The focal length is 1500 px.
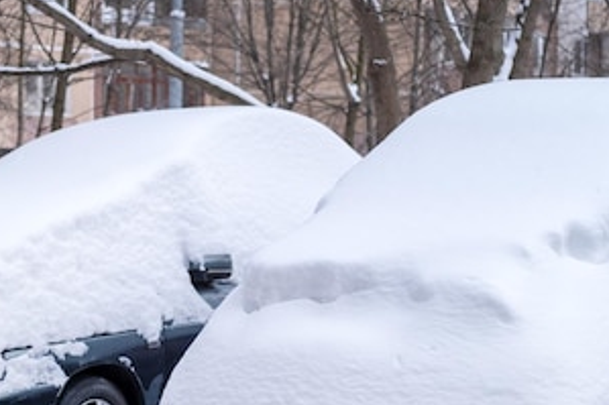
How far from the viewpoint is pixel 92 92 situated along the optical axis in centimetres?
3892

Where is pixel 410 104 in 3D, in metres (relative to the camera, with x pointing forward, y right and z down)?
(23.74, 1.67, -1.54)

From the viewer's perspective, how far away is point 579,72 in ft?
99.8

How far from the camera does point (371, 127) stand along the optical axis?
2308 cm

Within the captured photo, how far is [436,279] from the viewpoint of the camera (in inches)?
203

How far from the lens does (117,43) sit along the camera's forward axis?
1199 centimetres

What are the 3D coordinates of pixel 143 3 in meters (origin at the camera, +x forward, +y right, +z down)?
(20.19, -2.17, -2.69)

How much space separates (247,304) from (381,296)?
25.0 inches

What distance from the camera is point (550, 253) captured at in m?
5.29

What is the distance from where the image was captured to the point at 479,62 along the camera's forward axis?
11635 millimetres

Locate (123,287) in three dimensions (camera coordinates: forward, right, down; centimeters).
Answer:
(708, -86, 40)

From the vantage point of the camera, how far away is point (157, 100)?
101 feet

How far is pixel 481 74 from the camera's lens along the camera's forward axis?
38.2 feet
